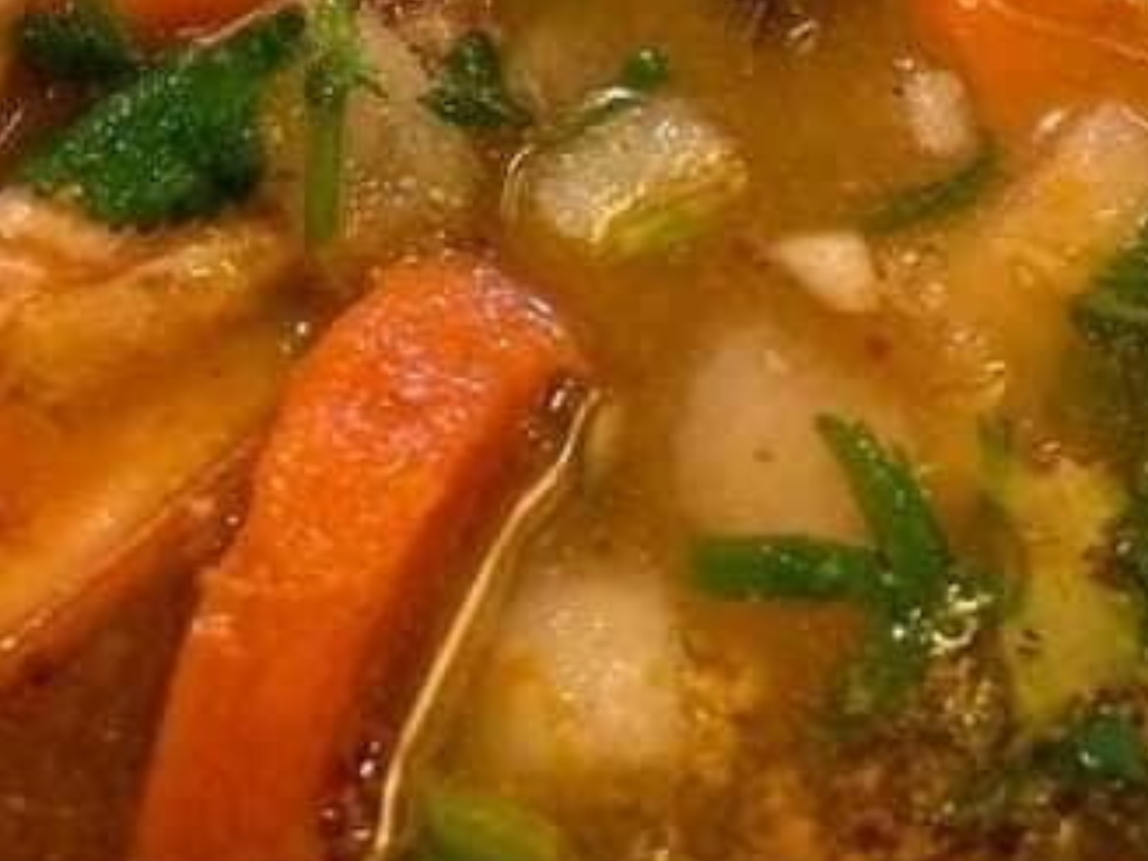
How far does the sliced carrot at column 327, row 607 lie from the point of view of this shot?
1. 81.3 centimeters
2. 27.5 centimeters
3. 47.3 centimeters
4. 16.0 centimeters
2
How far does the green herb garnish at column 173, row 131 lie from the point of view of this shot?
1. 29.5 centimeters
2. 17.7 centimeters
1
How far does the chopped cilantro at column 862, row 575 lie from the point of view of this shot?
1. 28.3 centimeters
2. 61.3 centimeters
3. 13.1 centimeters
1
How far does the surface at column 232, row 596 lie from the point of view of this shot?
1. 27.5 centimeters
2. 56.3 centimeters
1
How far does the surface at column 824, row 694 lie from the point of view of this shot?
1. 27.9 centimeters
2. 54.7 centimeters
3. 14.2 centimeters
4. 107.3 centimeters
1
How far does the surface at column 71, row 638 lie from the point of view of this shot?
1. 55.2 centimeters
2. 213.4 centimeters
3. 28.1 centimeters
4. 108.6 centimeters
3
